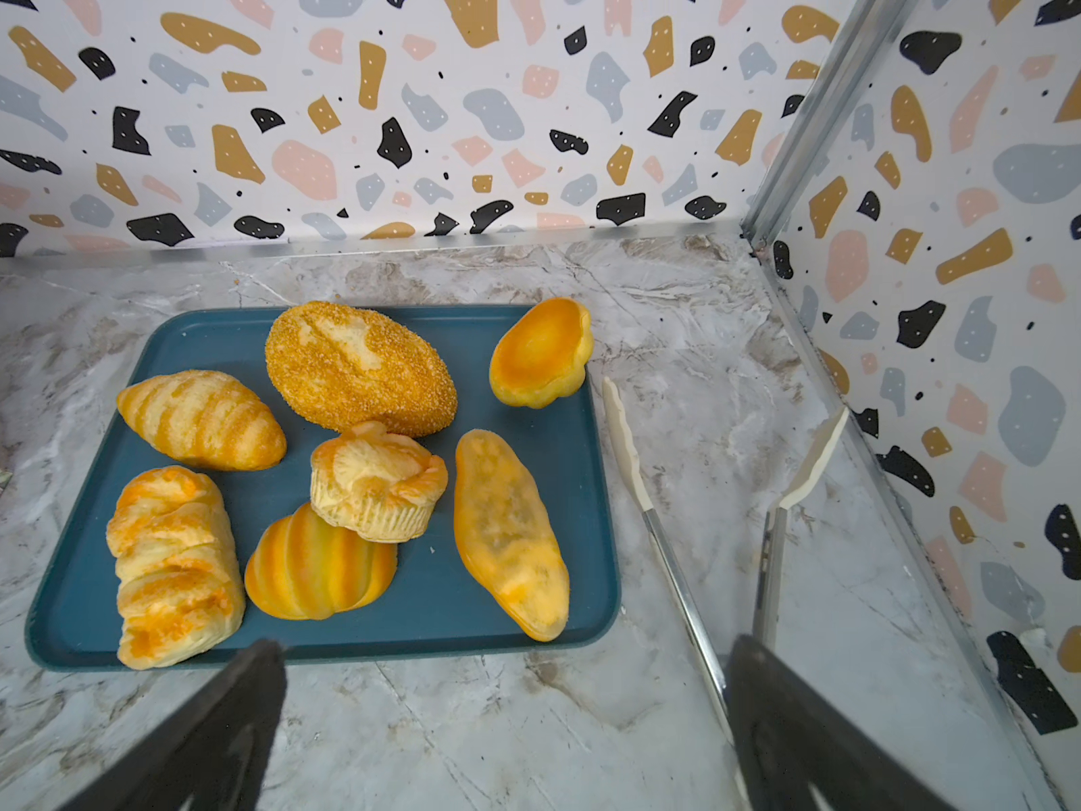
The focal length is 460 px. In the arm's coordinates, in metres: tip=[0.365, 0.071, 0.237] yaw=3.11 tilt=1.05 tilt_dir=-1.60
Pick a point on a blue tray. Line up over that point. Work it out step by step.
Blue tray: pixel (436, 615)
Spot straight below the gripper: (502, 702)
Offset right in the picture ≈ -0.043 m
Offset up in the picture ≈ 0.047 m
Picture right, in the arm's axes = (cos(yaw), sin(yaw)) = (cos(3.11), sin(3.11)) = (-1.000, 0.032)
Picture up, in the arm's axes = (-sin(yaw), cos(yaw)) = (-0.032, -1.000)
Move = offset right · picture right + offset up · picture up = -0.043 · (-1.000, 0.032) + 0.047 · (-0.032, -1.000) = (0.041, -0.048) m
Target = tip + move = (0.365, 0.071) + (0.041, -0.048) = (0.406, 0.023) m
Distance to move = √(0.041² + (-0.048)²) = 0.063 m
Lined up before moving (within 0.02 m)? 0.063 ≥ 0.02, so no
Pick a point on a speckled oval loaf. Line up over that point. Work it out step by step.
Speckled oval loaf: pixel (355, 370)
Spot straight below the gripper: (502, 702)
Offset right in the picture ≈ -0.105 m
Offset up in the picture ≈ 0.191 m
Picture right, in the arm's axes = (cos(yaw), sin(yaw)) = (cos(3.11), sin(3.11)) = (-1.000, 0.032)
Picture up, in the arm's axes = (-sin(yaw), cos(yaw)) = (-0.032, -1.000)
Move = offset right · picture right + offset up · picture up = -0.105 · (-1.000, 0.032) + 0.191 · (-0.032, -1.000) = (0.099, -0.194) m
Target = tip + move = (0.365, 0.071) + (0.099, -0.194) = (0.464, -0.123) m
Distance to move = √(0.099² + (-0.194)²) = 0.218 m
Lined up before moving (within 0.02 m)? 0.218 ≥ 0.02, so no
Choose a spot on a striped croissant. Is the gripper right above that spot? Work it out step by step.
Striped croissant: pixel (192, 412)
Spot straight below the gripper: (502, 702)
Offset right in the picture ≈ -0.214 m
Offset up in the picture ≈ 0.161 m
Picture right, in the arm's axes = (cos(yaw), sin(yaw)) = (cos(3.11), sin(3.11)) = (-1.000, 0.032)
Picture up, in the arm's axes = (-sin(yaw), cos(yaw)) = (-0.032, -1.000)
Move = offset right · picture right + offset up · picture up = -0.214 · (-1.000, 0.032) + 0.161 · (-0.032, -1.000) = (0.209, -0.168) m
Target = tip + move = (0.365, 0.071) + (0.209, -0.168) = (0.574, -0.097) m
Distance to move = √(0.209² + (-0.168)²) = 0.268 m
Lined up (within 0.02 m)? 0.268 ≥ 0.02, so no
